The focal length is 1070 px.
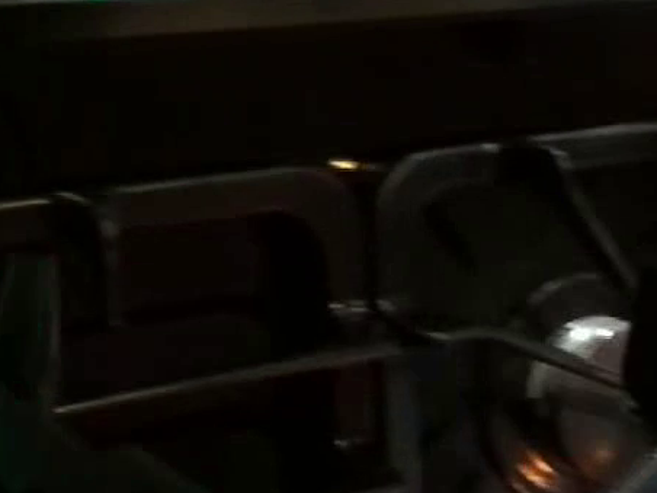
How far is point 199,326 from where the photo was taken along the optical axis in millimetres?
366

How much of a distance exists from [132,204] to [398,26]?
0.14m

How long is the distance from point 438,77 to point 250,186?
105mm

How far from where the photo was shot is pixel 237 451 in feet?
1.22

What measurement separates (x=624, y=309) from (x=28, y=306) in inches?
13.77

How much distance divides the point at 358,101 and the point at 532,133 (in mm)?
81

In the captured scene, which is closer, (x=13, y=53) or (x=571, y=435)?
(x=13, y=53)

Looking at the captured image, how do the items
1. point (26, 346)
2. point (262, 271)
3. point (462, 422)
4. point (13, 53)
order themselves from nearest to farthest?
point (26, 346) < point (13, 53) < point (262, 271) < point (462, 422)

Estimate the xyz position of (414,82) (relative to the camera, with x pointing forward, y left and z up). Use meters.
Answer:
(0.425, -0.033, 0.064)

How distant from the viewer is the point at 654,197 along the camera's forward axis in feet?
1.55

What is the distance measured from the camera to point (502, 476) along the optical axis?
1.445 feet

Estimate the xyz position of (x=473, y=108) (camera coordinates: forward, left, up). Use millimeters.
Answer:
(440, -56, 56)

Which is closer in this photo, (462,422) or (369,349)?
(369,349)

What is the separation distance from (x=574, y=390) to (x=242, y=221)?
15.1 cm

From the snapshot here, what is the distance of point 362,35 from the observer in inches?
16.27

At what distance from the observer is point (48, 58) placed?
1.152ft

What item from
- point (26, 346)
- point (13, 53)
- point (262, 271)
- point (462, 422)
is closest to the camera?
point (26, 346)

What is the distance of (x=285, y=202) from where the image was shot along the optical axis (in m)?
0.37

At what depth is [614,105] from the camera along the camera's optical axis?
474 millimetres

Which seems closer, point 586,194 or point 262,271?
point 262,271

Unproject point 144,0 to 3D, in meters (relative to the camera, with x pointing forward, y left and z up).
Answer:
(0.355, 0.062, 0.084)

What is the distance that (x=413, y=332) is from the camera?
1.316ft

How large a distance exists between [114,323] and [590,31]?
248 millimetres
